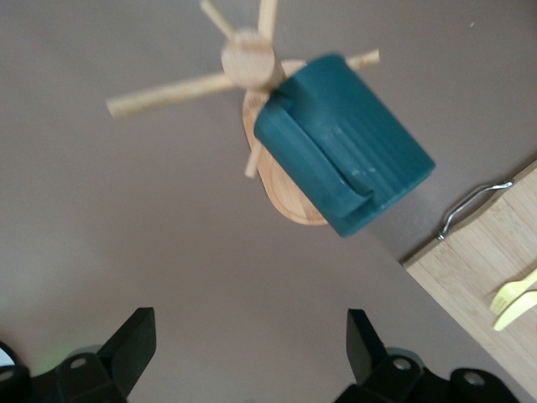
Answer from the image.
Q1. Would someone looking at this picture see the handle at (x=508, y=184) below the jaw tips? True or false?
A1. false

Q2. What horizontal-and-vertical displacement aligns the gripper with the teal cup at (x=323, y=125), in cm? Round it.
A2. right: 4 cm, up: 10 cm

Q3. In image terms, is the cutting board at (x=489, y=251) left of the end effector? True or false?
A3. false

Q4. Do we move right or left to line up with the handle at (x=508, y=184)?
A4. right

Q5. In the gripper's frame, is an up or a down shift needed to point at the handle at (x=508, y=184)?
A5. up

